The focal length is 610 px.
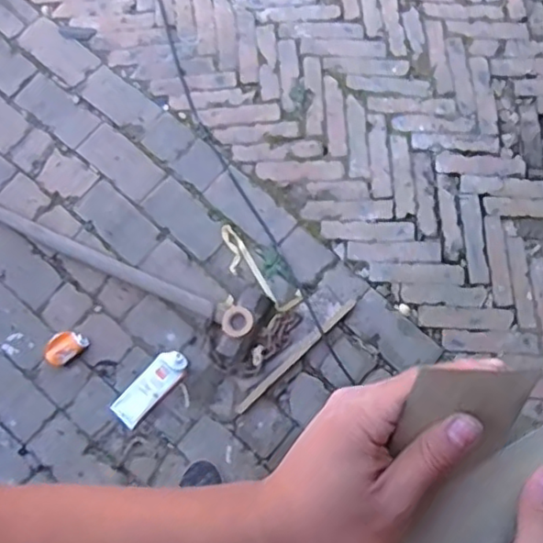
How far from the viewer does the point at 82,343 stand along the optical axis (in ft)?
4.82

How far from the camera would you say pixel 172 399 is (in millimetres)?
1437

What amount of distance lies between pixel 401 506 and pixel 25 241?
140.8 centimetres

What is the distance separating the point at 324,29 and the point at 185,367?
92.2cm

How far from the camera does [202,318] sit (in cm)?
146.0

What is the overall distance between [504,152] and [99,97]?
3.418 ft

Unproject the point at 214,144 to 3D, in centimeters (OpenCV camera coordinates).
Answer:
(-14.0, -31.9, 155.8)

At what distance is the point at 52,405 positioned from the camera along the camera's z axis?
1471mm

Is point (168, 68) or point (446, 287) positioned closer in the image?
point (446, 287)

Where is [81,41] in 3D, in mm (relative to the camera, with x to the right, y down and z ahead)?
(-490, -601, 1660)

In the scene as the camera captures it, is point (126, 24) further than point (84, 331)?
Yes

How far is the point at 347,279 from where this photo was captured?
144.0cm

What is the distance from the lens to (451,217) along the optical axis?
145.1 centimetres

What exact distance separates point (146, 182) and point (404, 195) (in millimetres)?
636

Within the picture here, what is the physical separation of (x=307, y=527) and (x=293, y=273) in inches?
44.57

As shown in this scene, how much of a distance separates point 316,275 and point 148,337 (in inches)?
16.34

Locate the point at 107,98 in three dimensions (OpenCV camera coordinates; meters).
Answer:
(-0.413, -0.444, 1.626)

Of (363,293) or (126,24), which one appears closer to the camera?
(363,293)

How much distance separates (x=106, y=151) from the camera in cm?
159.5

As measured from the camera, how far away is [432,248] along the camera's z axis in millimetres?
1436

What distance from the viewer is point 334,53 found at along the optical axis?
1.57 m
